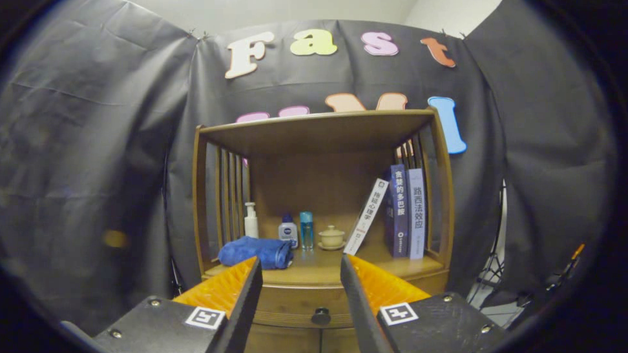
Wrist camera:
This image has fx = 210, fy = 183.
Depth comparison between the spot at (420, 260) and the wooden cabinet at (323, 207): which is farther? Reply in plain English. The wooden cabinet at (323, 207) is further.
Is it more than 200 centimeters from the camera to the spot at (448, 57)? nope
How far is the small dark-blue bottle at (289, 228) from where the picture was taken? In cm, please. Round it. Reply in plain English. About 66 centimeters.
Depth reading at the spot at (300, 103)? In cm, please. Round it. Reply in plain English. 85 centimeters or so.
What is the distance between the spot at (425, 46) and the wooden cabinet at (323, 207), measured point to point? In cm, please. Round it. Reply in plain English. Best guess: 120 centimeters.
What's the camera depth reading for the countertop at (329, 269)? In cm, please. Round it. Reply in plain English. 45 centimeters or so.
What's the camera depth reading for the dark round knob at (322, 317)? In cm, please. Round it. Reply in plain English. The dark round knob at (322, 317) sits about 34 centimeters away.
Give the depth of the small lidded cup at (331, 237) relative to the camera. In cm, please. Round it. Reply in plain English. About 61 centimeters.
